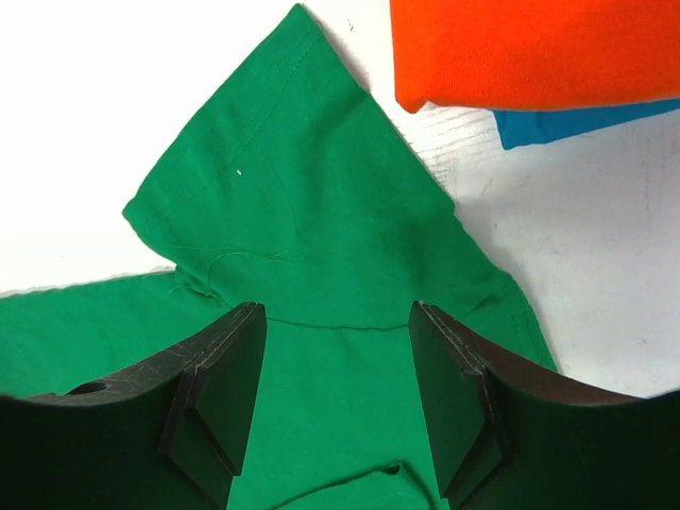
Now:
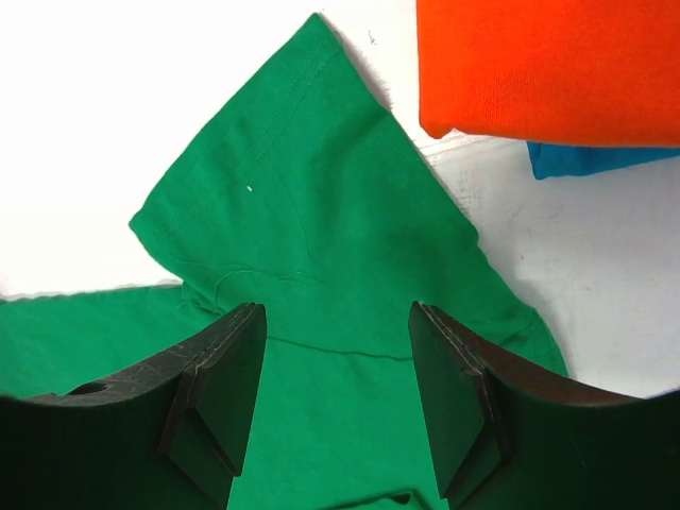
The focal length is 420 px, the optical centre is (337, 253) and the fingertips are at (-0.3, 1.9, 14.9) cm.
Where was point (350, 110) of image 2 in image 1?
[332, 93]
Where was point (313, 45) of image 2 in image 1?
[297, 33]
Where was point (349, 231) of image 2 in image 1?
[334, 208]
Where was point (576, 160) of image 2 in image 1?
[539, 129]
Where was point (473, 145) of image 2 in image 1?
[446, 121]
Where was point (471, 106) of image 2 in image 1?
[443, 79]
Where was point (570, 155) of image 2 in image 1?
[534, 124]
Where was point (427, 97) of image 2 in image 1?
[402, 73]
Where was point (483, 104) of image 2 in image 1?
[455, 77]
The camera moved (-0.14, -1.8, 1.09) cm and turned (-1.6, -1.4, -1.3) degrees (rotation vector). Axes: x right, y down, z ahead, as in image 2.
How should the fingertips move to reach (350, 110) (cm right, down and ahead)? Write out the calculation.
Same point in image 1: (332, 93)
Lens distortion: small
Without the rotation = (332, 93) rotated by (1.6, 1.4, 1.3) degrees = (346, 79)
Shift in y = 79 - 110 = -31 px
Pixels from centre = 79 - 253 = -174 px
Depth = (focal length × move down - pixels from centre × move ahead) / shift = (420 × (-1.8) - (-174) × 1.09) / (-31) = (-756 - (-189.66)) / (-31) = -566.34 / (-31) = 18.3 cm
Right of the camera = (x - centre x) × depth / focal length = (350 - 337) × 18.3 / 420 = 0.6 cm
Down from the camera = (y - centre y) × depth / focal length = (110 - 253) × 18.3 / 420 = -6.2 cm
Offset = (right, down, depth) - fingertips = (0.6, -6.2, 18.3) - (-0.3, 1.9, 14.9) = (0.9, -8.1, 3.4) cm
Between the fingers? no
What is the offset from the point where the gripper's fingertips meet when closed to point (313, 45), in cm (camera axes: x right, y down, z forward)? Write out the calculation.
Same point in image 1: (297, 33)
Lens distortion: small
Without the rotation = (297, 33) rotated by (1.6, 1.4, 1.3) degrees = (312, 18)
Shift in y = 18 - 45 = -27 px
Pixels from centre = 18 - 253 = -235 px
Depth = (focal length × move down - pixels from centre × move ahead) / shift = (420 × (-1.8) - (-235) × 1.09) / (-27) = (-756 - (-256.15)) / (-27) = -499.85 / (-27) = 18.5 cm
Right of the camera = (x - centre x) × depth / focal length = (313 - 337) × 18.5 / 420 = -1.1 cm
Down from the camera = (y - centre y) × depth / focal length = (45 - 253) × 18.5 / 420 = -9.2 cm
Offset = (right, down, depth) - fingertips = (-1.1, -9.2, 18.5) - (-0.3, 1.9, 14.9) = (-0.8, -11.1, 3.6) cm
Between the fingers? no
